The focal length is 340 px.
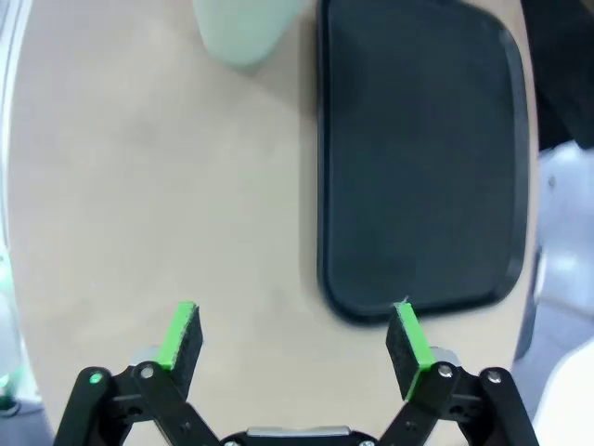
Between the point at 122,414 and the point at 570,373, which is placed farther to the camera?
the point at 570,373

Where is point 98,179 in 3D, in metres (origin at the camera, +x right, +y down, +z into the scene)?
(-0.171, -0.044, 0.251)

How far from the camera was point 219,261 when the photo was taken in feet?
0.928

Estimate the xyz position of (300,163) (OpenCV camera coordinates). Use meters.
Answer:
(0.002, -0.058, 0.287)

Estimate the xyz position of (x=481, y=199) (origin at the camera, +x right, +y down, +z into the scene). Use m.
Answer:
(0.202, -0.035, 0.331)

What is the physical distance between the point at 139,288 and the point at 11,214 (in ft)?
0.497

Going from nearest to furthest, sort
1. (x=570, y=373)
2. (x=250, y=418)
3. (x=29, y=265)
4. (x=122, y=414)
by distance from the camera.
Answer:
1. (x=122, y=414)
2. (x=29, y=265)
3. (x=250, y=418)
4. (x=570, y=373)

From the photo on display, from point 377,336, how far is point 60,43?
430 mm

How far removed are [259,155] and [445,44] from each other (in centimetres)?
23.8

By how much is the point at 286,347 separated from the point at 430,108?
0.899 feet

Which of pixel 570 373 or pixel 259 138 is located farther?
pixel 570 373

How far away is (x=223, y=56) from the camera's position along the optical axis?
252 millimetres

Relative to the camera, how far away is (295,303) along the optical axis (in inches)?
11.92

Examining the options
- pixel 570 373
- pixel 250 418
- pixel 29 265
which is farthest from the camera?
pixel 570 373

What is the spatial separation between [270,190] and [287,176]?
19 mm

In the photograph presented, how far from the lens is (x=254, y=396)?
0.304m

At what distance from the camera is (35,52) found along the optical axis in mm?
216

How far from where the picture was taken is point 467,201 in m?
0.327

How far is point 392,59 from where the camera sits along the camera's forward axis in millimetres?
288

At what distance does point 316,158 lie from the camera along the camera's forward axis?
28.9cm

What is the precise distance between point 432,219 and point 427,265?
47 millimetres

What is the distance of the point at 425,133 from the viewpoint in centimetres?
30.6
